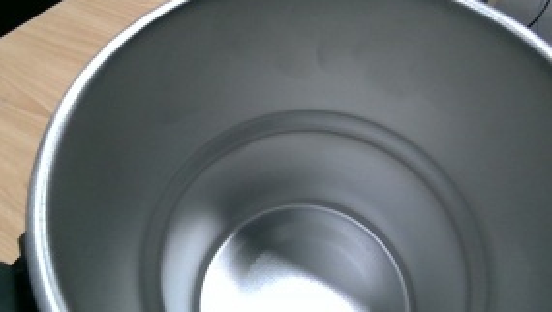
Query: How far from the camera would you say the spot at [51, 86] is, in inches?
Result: approx. 13.9 inches
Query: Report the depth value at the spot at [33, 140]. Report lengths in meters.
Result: approx. 0.317 meters
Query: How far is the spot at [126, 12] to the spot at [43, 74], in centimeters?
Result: approx. 10.9 centimeters
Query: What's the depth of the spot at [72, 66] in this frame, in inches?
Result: approx. 14.6 inches
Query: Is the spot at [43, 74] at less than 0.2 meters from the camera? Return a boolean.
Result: false
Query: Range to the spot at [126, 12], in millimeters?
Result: approx. 423 millimeters
